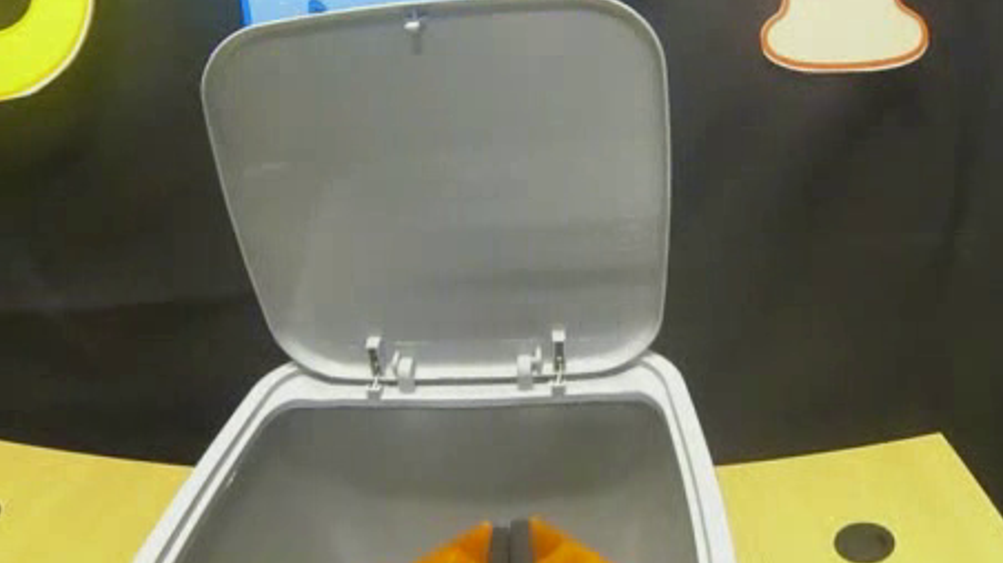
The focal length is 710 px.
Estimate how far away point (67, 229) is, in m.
0.576
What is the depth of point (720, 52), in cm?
54.8
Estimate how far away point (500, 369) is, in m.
0.328
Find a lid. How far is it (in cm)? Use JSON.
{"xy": [433, 129], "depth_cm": 28.1}
